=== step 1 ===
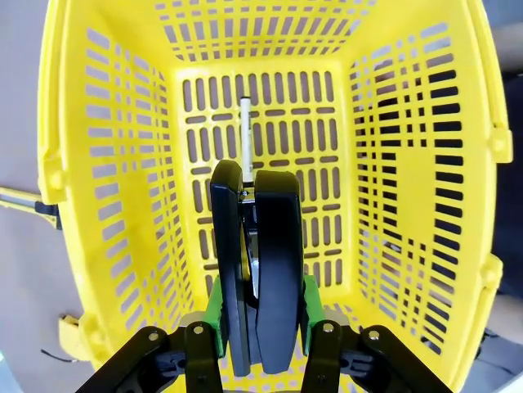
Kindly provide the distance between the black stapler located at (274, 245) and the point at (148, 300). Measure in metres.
about 0.136 m
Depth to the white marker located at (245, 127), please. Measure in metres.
about 0.288 m
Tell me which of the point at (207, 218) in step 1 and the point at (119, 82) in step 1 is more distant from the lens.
the point at (207, 218) in step 1
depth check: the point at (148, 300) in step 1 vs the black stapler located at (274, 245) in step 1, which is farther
the point at (148, 300) in step 1
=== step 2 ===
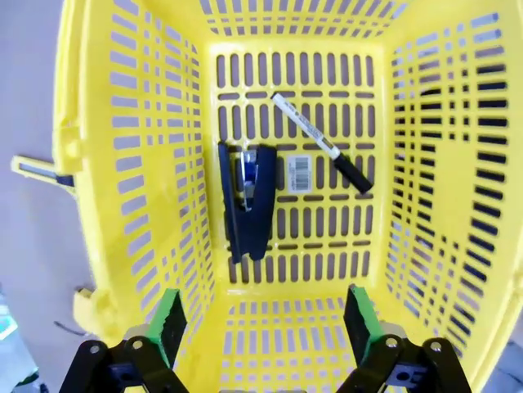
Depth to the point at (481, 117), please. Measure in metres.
about 0.157 m
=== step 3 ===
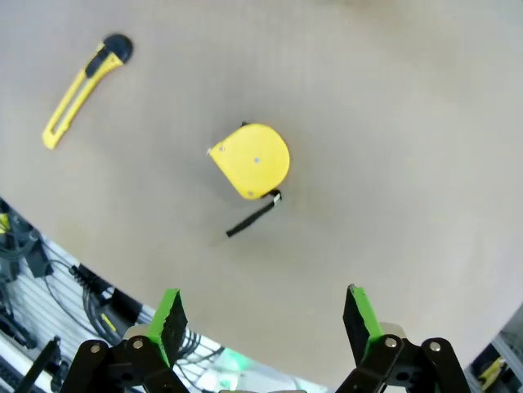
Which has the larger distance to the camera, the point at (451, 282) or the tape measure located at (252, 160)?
the point at (451, 282)
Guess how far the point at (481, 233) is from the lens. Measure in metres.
about 0.279 m
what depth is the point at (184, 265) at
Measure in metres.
about 0.301 m
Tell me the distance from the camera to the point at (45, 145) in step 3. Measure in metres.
about 0.266 m
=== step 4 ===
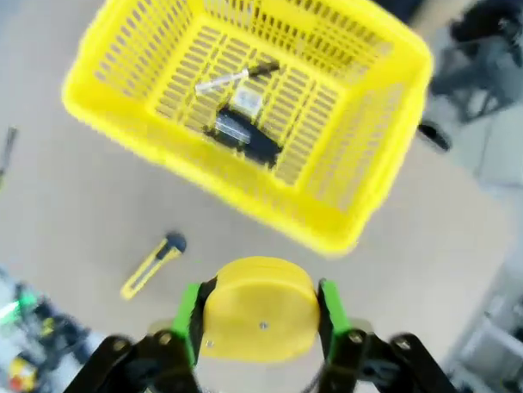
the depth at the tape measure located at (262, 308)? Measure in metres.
about 0.123 m
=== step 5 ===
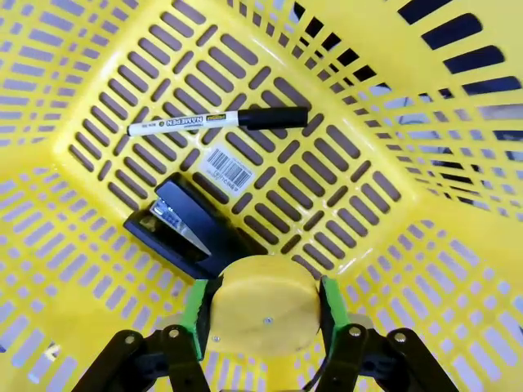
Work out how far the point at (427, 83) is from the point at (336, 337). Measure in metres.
about 0.107 m
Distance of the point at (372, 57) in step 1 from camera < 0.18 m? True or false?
false
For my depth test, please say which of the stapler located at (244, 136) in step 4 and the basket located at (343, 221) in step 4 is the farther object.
the stapler
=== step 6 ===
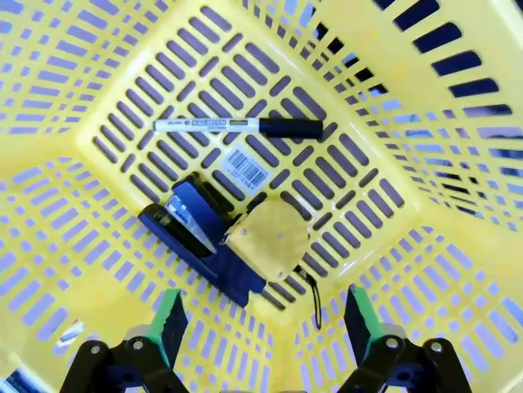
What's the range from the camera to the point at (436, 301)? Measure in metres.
about 0.174 m
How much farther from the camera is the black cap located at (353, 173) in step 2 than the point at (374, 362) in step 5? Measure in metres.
0.196 m
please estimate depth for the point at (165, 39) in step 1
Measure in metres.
about 0.213 m
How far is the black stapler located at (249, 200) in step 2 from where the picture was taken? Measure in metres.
about 0.298 m
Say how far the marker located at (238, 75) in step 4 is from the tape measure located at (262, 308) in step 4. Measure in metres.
about 0.400 m
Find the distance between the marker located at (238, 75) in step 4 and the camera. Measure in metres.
about 0.449 m
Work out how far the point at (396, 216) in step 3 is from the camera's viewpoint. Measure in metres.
about 0.277 m
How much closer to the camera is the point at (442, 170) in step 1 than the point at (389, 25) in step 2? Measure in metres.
0.032 m
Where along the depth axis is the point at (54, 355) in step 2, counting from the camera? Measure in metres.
about 0.376 m
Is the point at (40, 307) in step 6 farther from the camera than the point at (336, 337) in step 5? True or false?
true
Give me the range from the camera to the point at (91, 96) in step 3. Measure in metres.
about 0.252 m
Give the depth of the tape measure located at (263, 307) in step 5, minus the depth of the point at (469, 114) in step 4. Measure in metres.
-1.312 m
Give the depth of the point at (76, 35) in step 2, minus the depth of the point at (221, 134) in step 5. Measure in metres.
-0.119 m
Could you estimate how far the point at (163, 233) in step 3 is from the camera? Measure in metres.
about 0.291 m
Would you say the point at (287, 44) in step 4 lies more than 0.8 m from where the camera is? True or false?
false
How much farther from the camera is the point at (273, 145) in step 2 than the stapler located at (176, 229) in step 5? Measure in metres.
0.071 m
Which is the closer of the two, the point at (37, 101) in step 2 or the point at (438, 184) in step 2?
the point at (438, 184) in step 2
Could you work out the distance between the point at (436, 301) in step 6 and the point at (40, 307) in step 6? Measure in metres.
about 0.252 m
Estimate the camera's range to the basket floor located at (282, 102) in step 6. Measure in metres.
about 0.232 m
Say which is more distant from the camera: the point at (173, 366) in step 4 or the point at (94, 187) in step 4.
the point at (94, 187) in step 4
